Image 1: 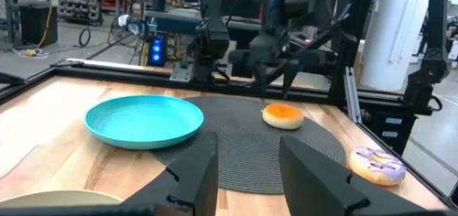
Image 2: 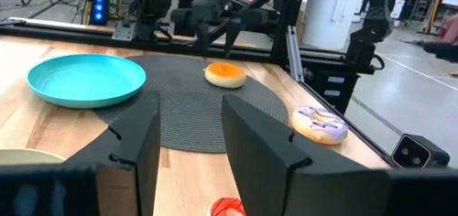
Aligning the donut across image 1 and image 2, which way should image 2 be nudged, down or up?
down

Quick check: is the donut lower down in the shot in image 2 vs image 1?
no

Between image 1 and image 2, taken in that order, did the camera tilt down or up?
down

